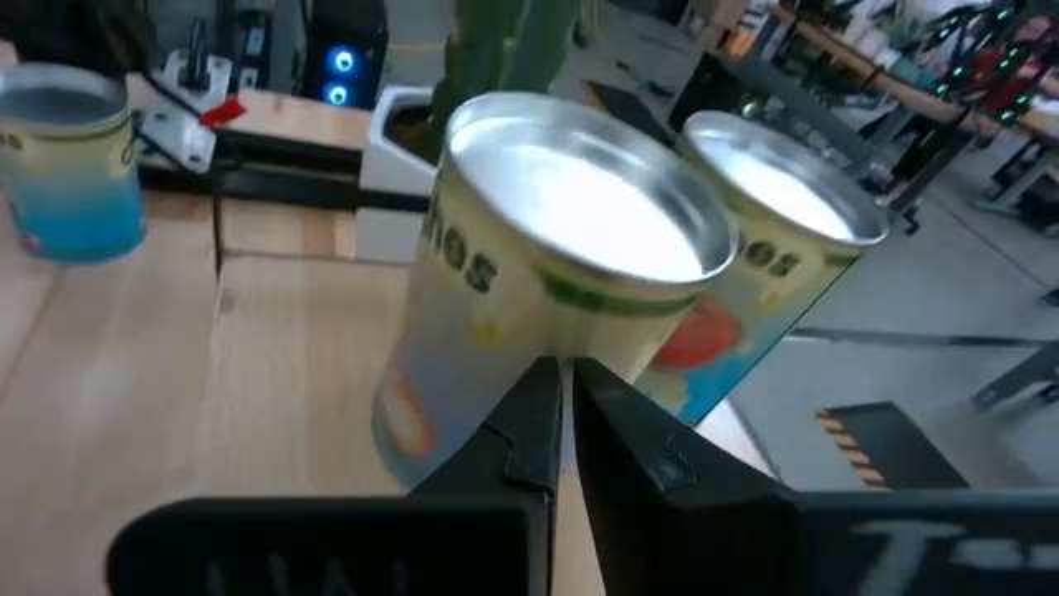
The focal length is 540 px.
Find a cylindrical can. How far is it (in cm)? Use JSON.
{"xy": [71, 184], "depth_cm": 30.6}
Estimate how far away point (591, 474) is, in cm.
9.0
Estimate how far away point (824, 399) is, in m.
1.850
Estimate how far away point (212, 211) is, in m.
0.413
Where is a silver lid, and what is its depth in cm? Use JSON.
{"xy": [571, 174], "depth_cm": 13.4}
